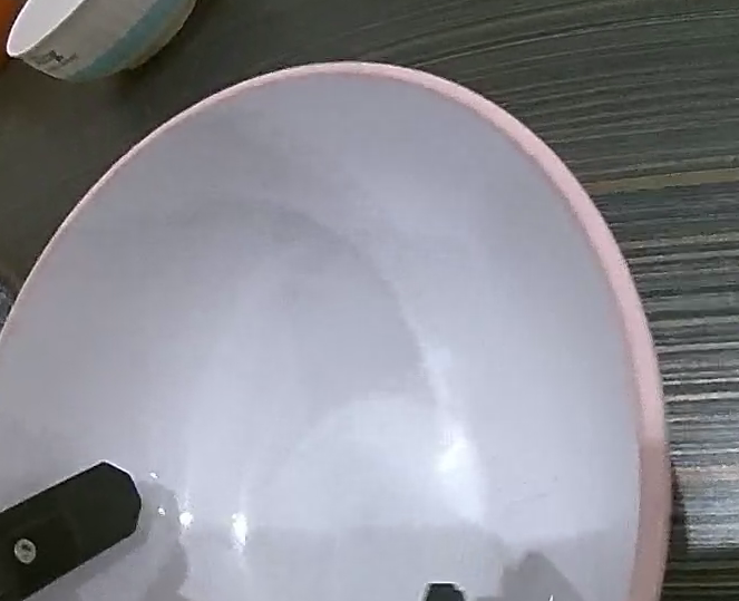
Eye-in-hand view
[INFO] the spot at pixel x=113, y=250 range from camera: 6.0 inches
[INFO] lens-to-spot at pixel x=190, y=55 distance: 12.3 inches
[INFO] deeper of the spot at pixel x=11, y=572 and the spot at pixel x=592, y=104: the spot at pixel x=592, y=104
